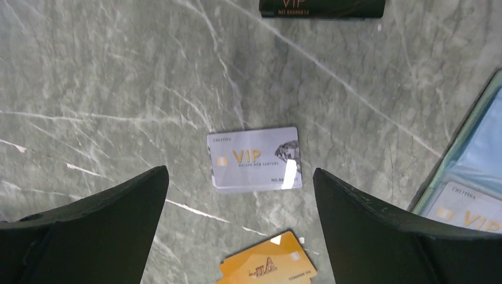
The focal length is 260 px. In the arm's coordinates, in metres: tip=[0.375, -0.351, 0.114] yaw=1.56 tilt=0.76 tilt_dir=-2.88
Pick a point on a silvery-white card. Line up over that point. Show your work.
Silvery-white card: pixel (255, 155)
Where the gripper would land: (268, 146)
Error right in the image ≈ -0.012 m
Error up in the image ≈ -0.009 m
Image right, in the arm's axes = (cos(yaw), sin(yaw)) = (cos(1.56), sin(1.56)) = (0.011, 1.000)
Image up, in the arm's axes = (-sin(yaw), cos(yaw)) = (-1.000, 0.011)
Move = error right × image right + error up × image up = -0.012 × (0.011, 1.000) + (-0.009) × (-1.000, 0.011) = (0.009, -0.012) m
New position = tip + move = (0.375, -0.351) + (0.009, -0.012) = (0.384, -0.363) m
Length of the move = √(0.009² + (-0.012)²) = 0.015 m
Lined up to begin with (within 0.02 m)? 0.015 < 0.02, so yes
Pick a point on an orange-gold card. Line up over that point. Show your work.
Orange-gold card: pixel (274, 262)
Where the gripper would land: (268, 146)
Error right in the image ≈ 0.007 m
Error up in the image ≈ -0.123 m
Image right, in the arm's axes = (cos(yaw), sin(yaw)) = (cos(1.56), sin(1.56)) = (0.011, 1.000)
Image up, in the arm's axes = (-sin(yaw), cos(yaw)) = (-1.000, 0.011)
Move = error right × image right + error up × image up = 0.007 × (0.011, 1.000) + (-0.123) × (-1.000, 0.011) = (0.123, 0.006) m
New position = tip + move = (0.375, -0.351) + (0.123, 0.006) = (0.498, -0.345) m
Length of the move = √(0.123² + 0.006²) = 0.123 m
Lined up to begin with (within 0.02 m)? 0.123 ≥ 0.02, so no
